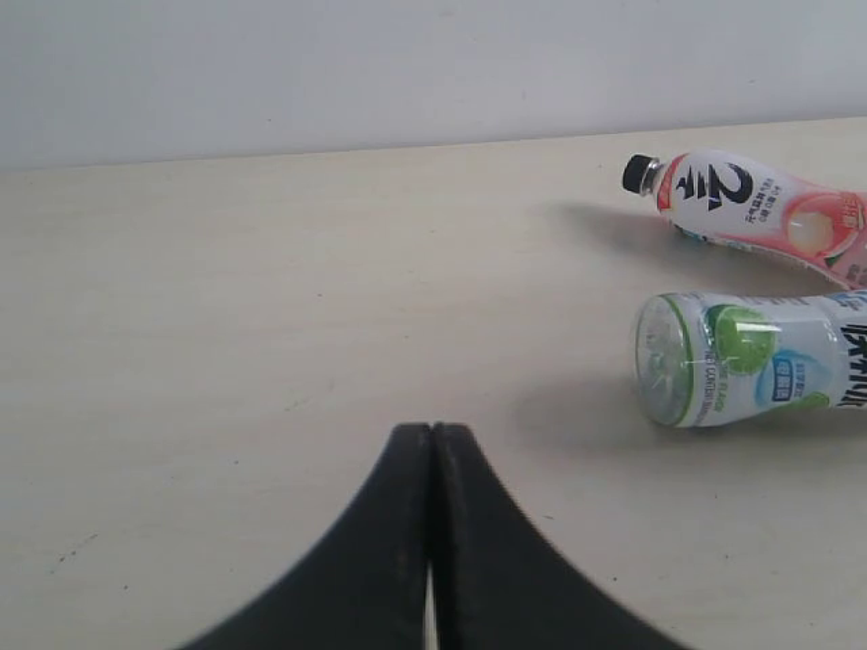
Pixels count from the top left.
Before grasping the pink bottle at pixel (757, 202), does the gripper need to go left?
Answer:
Nope.
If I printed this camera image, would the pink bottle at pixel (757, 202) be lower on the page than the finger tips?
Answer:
Nope.
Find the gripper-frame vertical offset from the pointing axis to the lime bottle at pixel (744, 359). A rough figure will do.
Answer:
In the gripper frame, the vertical correction needed to align with the lime bottle at pixel (744, 359) is 7 centimetres down.
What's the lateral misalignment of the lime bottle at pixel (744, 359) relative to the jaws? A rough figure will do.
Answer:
Looks like 14 centimetres to the right.
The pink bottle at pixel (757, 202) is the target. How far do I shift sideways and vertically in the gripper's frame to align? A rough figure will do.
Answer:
In the end effector's frame, pointing the fingers straight at the pink bottle at pixel (757, 202) calls for a shift of 22 centimetres to the right and 3 centimetres down.
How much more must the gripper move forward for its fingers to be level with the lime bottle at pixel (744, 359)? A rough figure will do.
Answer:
Estimated 18 centimetres.
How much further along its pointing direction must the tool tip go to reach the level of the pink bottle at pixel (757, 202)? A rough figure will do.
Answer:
The pink bottle at pixel (757, 202) is 36 centimetres ahead.
